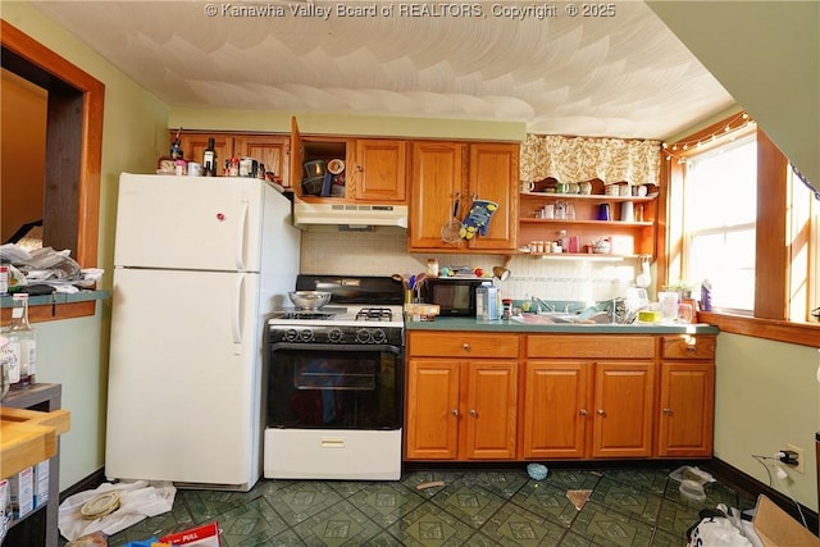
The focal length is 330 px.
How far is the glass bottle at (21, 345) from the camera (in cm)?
105.9
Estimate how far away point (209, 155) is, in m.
1.974
